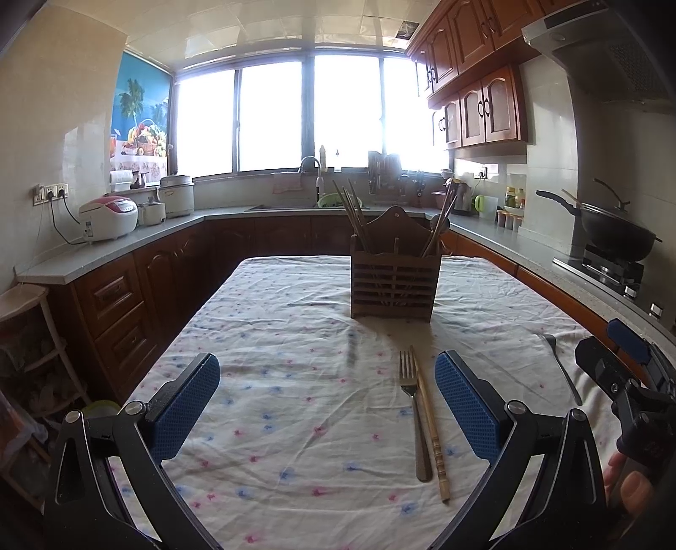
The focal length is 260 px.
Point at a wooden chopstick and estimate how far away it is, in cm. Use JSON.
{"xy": [444, 488], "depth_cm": 15.0}
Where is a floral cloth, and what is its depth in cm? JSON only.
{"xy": [296, 455], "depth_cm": 19.8}
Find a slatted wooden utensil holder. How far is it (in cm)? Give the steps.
Pixel: (393, 283)
Edge pixels: (392, 317), (398, 206)
Span in pixels = sqrt((398 - 392)**2 + (317 - 206)**2) = 111 px
Actual span ~ 19.3 cm
Distance = focal length * actual span / span in pixels = 260 * 19.3 / 111 = 45.2 cm
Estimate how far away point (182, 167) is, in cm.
212.5
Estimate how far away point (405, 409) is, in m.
0.248
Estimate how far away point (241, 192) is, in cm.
205.2
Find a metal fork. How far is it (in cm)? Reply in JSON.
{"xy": [407, 371], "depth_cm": 30.6}
